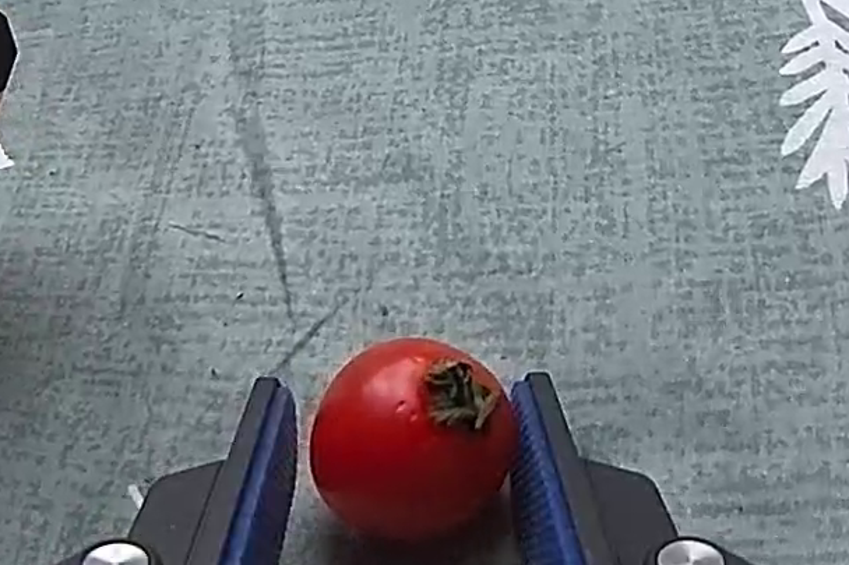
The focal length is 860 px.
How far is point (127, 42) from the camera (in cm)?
21.7
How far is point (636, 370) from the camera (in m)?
0.125
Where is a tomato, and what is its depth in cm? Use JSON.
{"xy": [411, 438], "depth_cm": 10.6}
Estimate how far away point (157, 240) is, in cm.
17.1
